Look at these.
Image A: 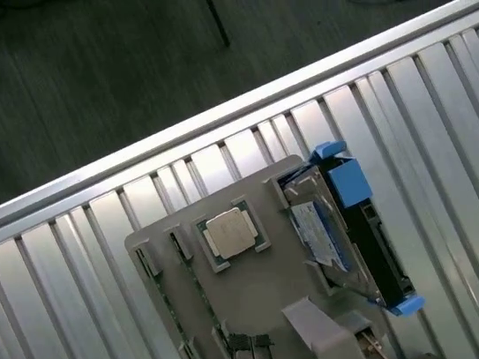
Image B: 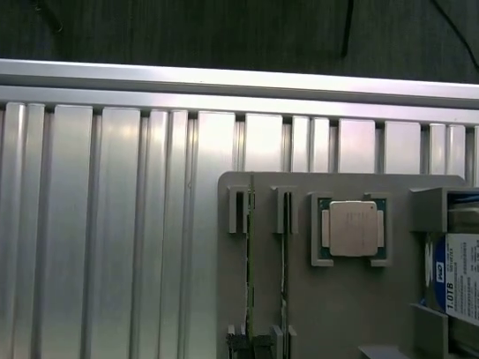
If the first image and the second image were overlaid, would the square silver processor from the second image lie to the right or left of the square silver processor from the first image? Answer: right
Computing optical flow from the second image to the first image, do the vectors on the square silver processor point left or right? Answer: left
